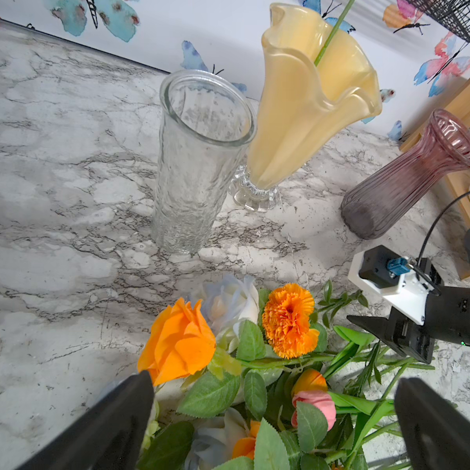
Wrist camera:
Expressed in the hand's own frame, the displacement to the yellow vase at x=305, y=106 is 31 mm to the right, 81 mm up and 213 mm forward.
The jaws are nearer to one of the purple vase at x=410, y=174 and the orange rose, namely the orange rose.
